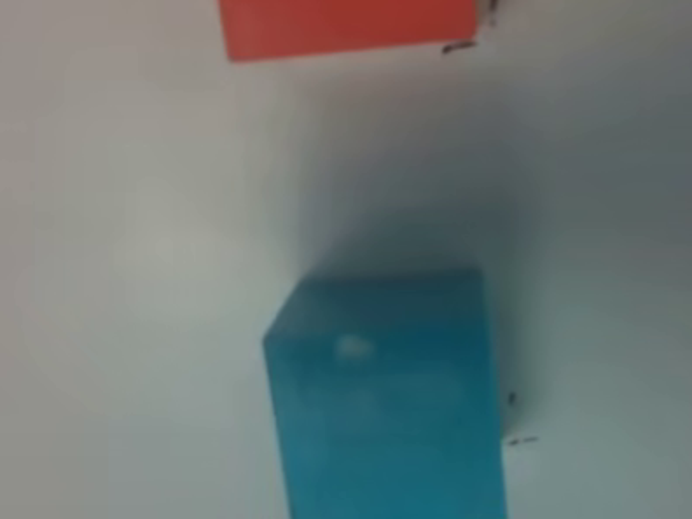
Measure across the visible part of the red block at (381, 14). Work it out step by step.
Physical size ≈ 4.0 cm
Edge pixels: (222, 14), (476, 14)
Apparent size = 476 - 222 = 254 px
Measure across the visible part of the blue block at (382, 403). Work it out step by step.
Physical size ≈ 4.0 cm
Edge pixels: (275, 412), (496, 394)
Apparent size = √((496 - 275)² + (412 - 394)²) = 222 px
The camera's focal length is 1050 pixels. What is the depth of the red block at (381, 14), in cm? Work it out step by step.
Depth = focal length × physical size / apparent size = 1050 × 4.0 / 254 = 16.5 cm
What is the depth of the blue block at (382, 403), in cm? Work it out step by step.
Depth = focal length × physical size / apparent size = 1050 × 4.0 / 222 = 18.9 cm
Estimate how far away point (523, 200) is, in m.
0.216
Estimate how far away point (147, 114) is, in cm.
21.1
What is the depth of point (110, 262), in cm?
22.1
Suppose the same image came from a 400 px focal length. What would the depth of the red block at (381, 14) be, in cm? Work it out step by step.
Depth = focal length × physical size / apparent size = 400 × 4.0 / 254 = 6.3 cm
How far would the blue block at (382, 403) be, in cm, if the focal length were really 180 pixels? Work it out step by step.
Depth = focal length × physical size / apparent size = 180 × 4.0 / 222 = 3.2 cm
